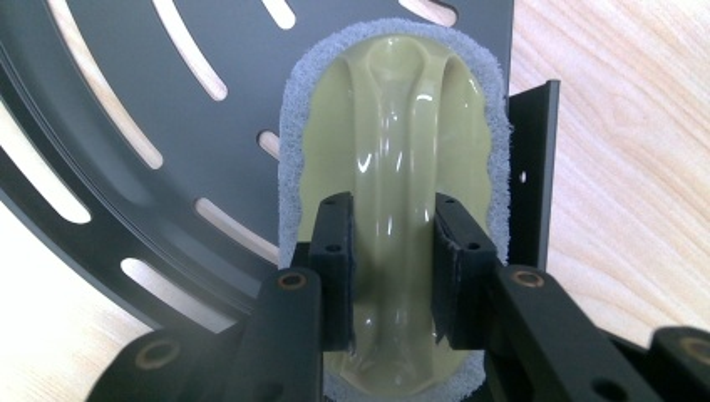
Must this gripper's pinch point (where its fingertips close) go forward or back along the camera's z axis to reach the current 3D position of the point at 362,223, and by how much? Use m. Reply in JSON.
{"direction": "back", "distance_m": 0.023}

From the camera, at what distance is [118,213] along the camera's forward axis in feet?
0.52

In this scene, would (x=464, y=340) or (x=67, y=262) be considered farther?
(x=67, y=262)

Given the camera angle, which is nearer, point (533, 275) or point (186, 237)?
point (533, 275)

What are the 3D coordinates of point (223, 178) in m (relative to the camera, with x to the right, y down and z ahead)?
(-0.056, -0.009, 0.155)

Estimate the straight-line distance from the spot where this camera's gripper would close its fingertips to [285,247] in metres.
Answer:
0.05

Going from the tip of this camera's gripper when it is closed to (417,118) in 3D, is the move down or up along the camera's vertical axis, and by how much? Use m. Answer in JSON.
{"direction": "up", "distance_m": 0.026}

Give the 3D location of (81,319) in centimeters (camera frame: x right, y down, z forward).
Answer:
(-12.6, 5.5, 16.6)

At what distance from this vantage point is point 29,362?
0.17 m

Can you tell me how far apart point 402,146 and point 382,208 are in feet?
0.05

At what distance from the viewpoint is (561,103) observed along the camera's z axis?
15.1 centimetres

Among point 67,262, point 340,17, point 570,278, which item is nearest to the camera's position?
point 67,262

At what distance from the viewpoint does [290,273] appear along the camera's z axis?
74 mm

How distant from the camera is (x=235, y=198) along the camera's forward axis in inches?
6.17

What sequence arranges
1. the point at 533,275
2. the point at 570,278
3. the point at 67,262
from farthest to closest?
the point at 570,278 > the point at 67,262 > the point at 533,275

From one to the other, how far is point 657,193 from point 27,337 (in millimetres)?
290

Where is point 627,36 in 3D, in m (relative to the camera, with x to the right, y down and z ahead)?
(0.111, -0.067, 0.146)

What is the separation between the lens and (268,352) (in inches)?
2.11

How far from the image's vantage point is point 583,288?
0.16 meters

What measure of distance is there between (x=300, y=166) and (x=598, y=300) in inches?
5.74

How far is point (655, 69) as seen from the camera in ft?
0.49

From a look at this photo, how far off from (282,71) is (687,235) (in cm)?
18.8

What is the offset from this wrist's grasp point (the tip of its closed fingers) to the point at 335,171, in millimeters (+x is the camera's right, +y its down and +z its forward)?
(-15, -16, 4)

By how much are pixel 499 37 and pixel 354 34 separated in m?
0.06

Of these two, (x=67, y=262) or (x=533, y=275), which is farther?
(x=67, y=262)

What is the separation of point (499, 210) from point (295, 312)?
3.65 inches

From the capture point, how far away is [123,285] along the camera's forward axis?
0.13 meters
